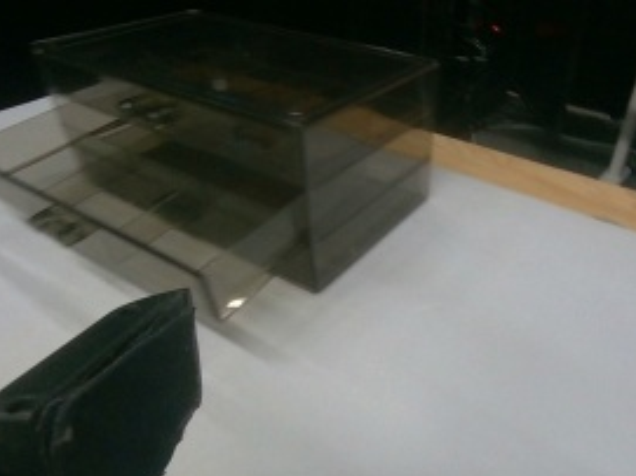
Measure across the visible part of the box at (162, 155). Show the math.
True size ≈ 27.5 cm
Edge pixels: (12, 125), (417, 206)
Size in the image = √((417 − 12)² + (206 − 125)²) = 413 px
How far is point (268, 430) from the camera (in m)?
0.23
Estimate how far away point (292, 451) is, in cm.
22.5
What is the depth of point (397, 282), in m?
0.31
